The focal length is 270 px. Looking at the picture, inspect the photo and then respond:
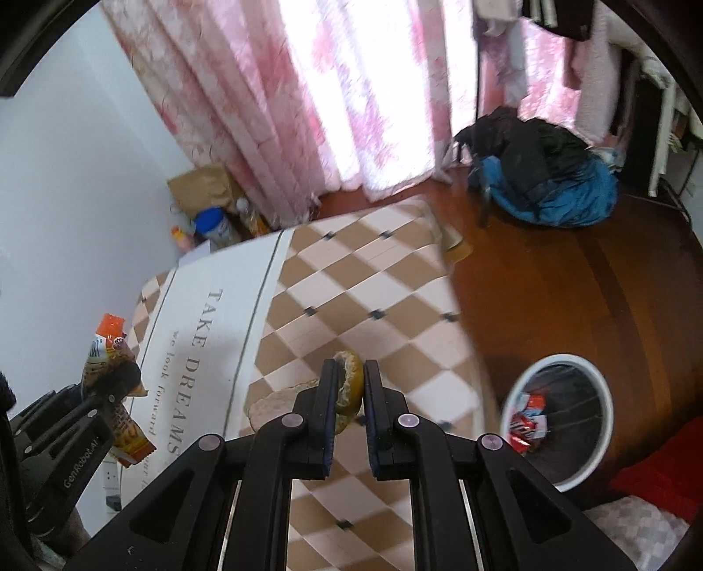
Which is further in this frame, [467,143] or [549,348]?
[467,143]

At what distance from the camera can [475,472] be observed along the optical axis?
5.9 cm

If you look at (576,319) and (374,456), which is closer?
(374,456)

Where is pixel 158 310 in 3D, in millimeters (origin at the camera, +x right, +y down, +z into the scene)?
(-352, 22, 414)

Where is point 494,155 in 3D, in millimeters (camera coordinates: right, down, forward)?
(501, -493, 744)

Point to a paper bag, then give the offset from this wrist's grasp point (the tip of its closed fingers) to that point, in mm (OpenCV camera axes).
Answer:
(207, 189), offset (-571, -475, 798)

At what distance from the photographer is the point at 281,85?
2.013ft

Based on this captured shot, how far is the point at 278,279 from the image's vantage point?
1.226 ft

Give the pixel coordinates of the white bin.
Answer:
[606, 409]

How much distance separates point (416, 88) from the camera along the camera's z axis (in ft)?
2.132

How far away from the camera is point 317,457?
0.065 m

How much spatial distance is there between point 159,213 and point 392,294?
3.461ft

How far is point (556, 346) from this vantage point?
612mm

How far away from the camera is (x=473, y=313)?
2.393ft

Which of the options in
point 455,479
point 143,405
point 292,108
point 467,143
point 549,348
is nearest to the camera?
point 455,479

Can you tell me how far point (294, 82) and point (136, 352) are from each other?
824 mm

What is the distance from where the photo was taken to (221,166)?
87.5 centimetres

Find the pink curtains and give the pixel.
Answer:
(308, 110)

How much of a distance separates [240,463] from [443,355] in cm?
24.7

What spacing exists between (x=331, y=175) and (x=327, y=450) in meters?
1.096
